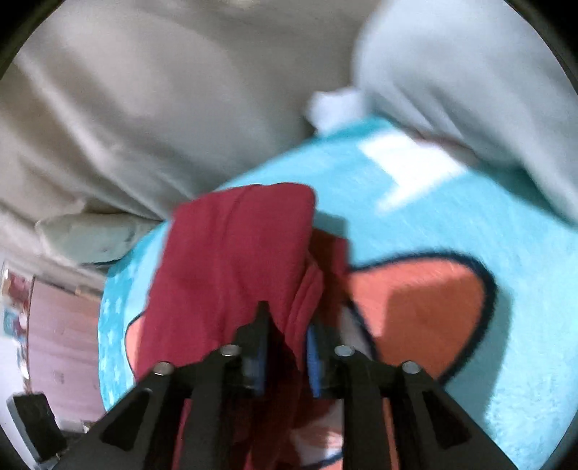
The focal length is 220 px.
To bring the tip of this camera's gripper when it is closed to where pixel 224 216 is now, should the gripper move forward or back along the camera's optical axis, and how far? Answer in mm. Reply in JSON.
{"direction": "forward", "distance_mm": 38}

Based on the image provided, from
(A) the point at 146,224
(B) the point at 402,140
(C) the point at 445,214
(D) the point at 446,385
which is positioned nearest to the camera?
(D) the point at 446,385

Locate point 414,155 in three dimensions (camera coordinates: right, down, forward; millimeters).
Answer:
(110, -79, 155)

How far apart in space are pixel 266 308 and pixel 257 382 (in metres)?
0.05

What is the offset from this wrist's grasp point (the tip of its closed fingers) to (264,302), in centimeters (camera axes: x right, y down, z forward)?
(-1.3, -0.8, -1.7)

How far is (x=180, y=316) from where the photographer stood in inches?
5.71

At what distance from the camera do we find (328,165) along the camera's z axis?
0.21 meters

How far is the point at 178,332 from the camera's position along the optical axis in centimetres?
14.0

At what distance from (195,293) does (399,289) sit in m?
0.14

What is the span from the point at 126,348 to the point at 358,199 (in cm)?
48.6

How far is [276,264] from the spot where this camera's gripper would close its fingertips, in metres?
0.03

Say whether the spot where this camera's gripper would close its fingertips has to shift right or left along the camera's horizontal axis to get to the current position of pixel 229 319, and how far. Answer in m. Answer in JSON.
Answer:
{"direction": "left", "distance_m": 0.033}

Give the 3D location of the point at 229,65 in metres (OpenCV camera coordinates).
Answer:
(-0.059, -0.190, 0.168)

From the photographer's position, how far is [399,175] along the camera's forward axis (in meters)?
0.16

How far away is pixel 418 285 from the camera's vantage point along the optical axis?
0.13 m

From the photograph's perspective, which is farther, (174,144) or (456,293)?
(174,144)

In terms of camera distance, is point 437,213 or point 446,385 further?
point 437,213

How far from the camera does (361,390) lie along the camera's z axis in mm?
55

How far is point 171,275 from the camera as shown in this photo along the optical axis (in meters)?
0.17

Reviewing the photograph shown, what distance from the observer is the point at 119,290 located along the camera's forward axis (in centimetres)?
43.9

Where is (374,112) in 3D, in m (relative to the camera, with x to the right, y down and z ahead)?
(0.095, -0.147, 0.194)

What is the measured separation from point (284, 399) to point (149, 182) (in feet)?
1.31

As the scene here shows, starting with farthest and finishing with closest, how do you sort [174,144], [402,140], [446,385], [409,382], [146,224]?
[146,224], [174,144], [402,140], [446,385], [409,382]

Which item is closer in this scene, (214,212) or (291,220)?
(291,220)

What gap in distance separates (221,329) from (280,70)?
25.2 cm

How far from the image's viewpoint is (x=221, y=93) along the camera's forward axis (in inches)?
7.96

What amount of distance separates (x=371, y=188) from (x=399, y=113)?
7.8cm
